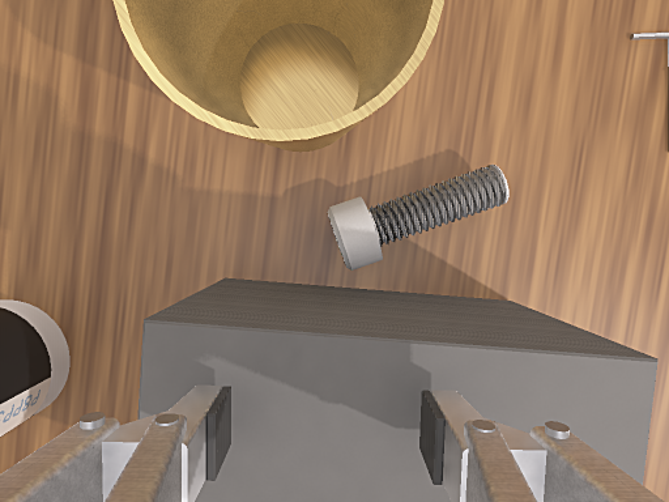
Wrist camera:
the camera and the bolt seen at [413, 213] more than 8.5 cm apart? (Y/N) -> Y
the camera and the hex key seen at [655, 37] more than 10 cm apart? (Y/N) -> Y
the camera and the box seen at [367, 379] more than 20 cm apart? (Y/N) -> N
